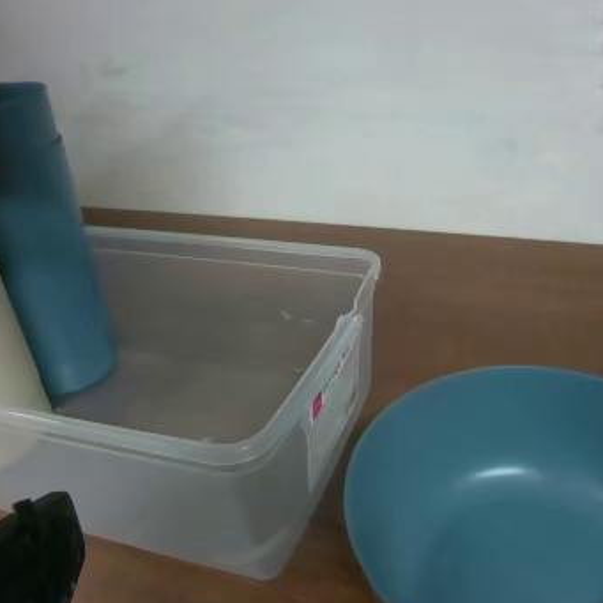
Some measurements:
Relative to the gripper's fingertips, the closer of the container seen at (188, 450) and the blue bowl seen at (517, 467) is the container.
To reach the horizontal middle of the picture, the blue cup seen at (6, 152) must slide right.
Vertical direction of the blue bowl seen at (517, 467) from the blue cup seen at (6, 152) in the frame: down
